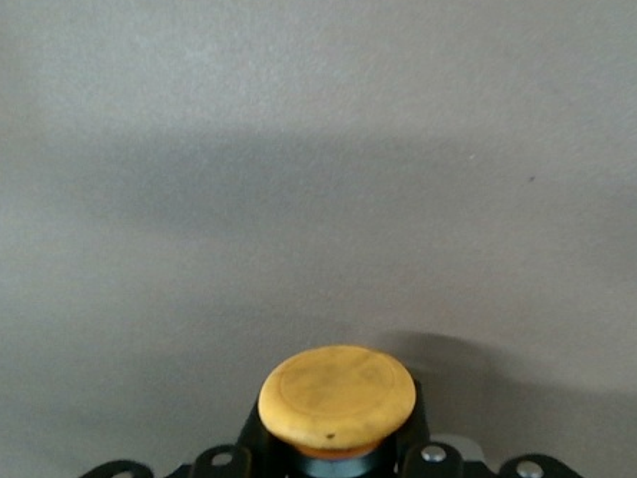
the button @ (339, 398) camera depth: 13.8 cm.
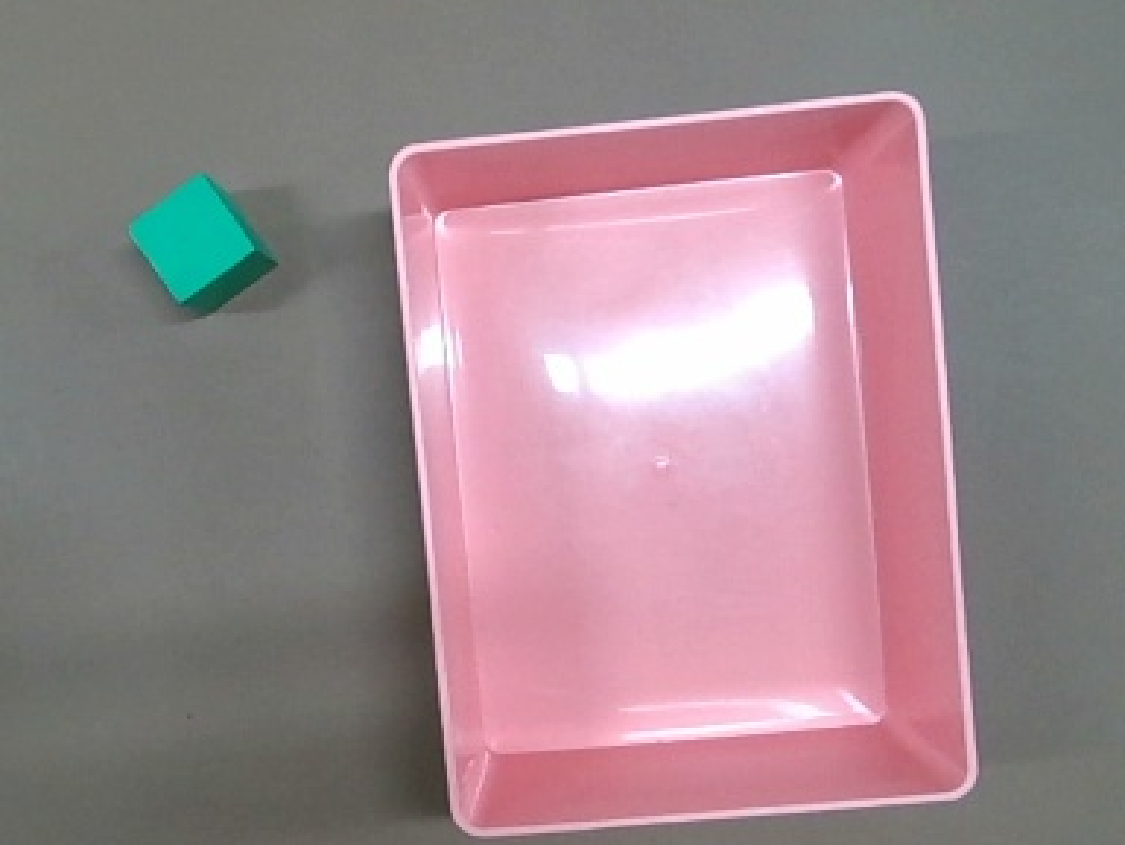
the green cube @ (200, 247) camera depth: 56.9 cm.
